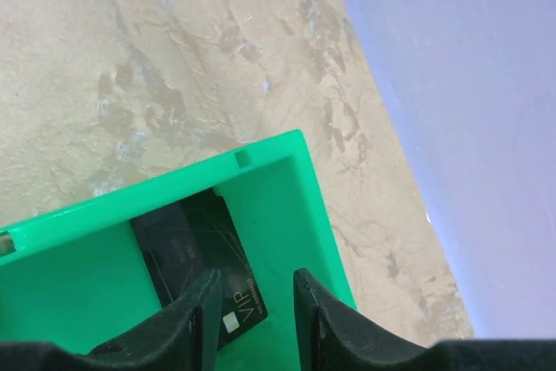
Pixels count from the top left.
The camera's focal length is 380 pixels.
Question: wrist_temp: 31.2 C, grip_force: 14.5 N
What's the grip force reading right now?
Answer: 14.5 N

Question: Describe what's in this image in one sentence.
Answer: A black card marked VIP lies in a green plastic bin on a mottled beige surface, with black gripper fingers in the foreground and a pale lavender surface at the right.

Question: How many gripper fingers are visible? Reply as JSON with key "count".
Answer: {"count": 2}

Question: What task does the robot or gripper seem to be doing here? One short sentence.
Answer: It seems to be picking up or placing a flat item in a container.

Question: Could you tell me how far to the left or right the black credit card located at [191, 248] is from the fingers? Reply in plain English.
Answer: 3.8 cm left, approximately.

